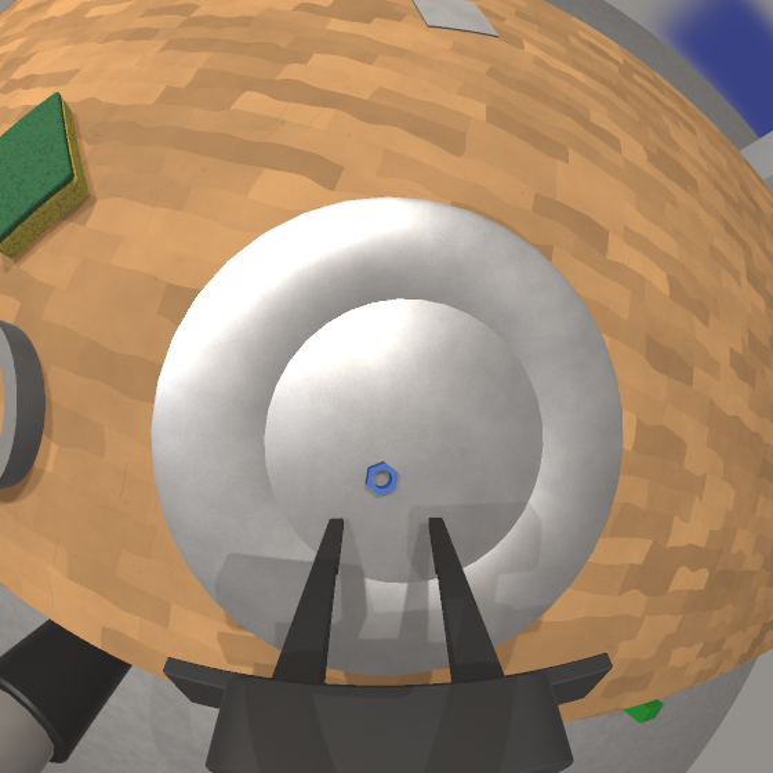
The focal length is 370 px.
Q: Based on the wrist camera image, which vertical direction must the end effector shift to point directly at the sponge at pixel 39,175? up
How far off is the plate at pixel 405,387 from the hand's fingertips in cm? 6.1
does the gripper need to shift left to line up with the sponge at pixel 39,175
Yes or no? yes
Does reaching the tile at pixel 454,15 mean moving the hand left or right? right
